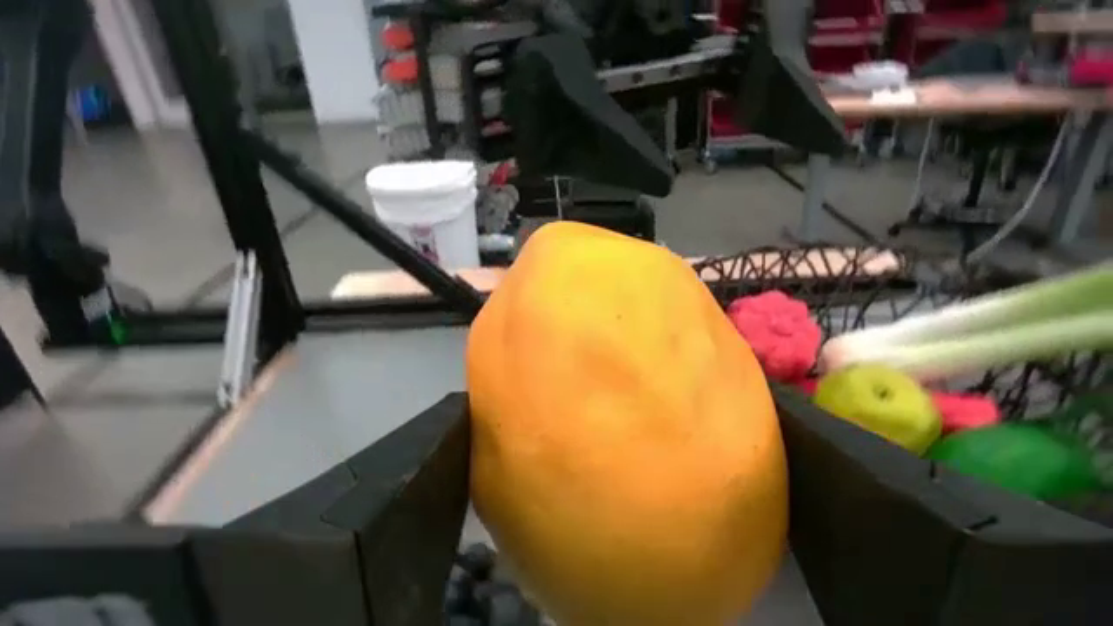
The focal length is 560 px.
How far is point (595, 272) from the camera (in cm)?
9.9
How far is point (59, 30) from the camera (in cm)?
58.8
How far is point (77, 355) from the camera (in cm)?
61.9
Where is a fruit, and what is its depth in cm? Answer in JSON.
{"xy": [632, 472], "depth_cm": 8.3}
